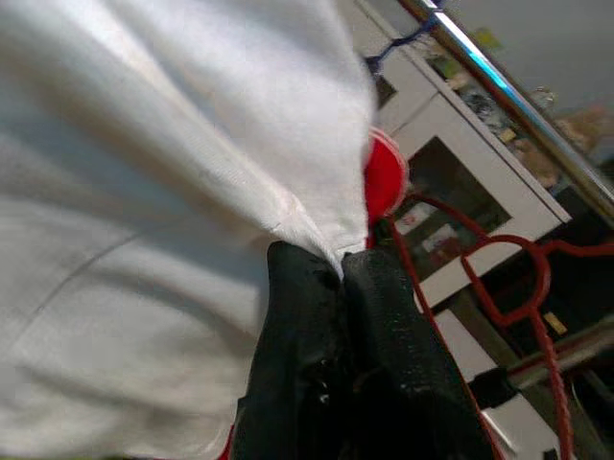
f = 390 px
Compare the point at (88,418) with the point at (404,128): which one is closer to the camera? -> The point at (88,418)
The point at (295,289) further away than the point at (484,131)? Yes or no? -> No
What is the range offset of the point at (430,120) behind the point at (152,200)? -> About 772 mm
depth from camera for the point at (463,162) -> About 852 mm
